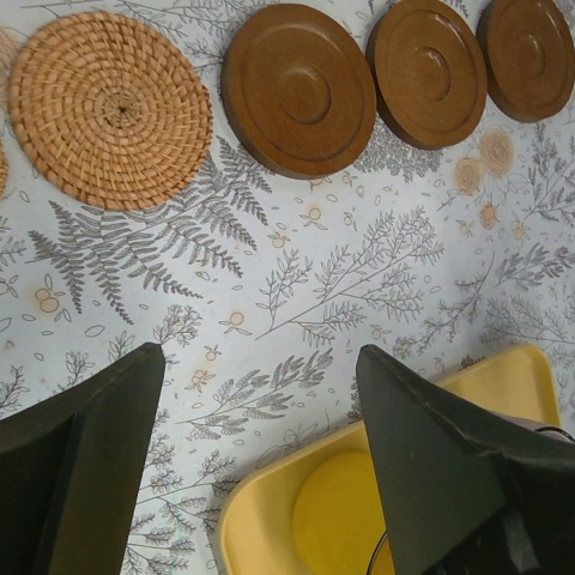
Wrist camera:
Compute the distance from the fingertips to the floral cloth at pixel (486, 244). Answer in inches.
~11.8 in

What side-to-side motion aligns the claw with the glossy dark brown wooden disc at pixel (297, 83)? Answer in inches.
Right: 0.9 in

Does reaching the tan woven coaster at pixel (112, 107) mean moving the hand left or right?
Left

